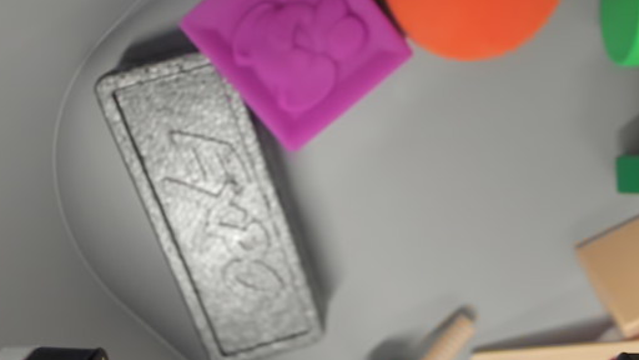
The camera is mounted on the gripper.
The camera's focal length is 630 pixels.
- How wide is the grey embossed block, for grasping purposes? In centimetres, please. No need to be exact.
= 5
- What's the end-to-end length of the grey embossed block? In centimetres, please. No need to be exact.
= 12
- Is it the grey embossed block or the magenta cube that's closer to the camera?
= magenta cube
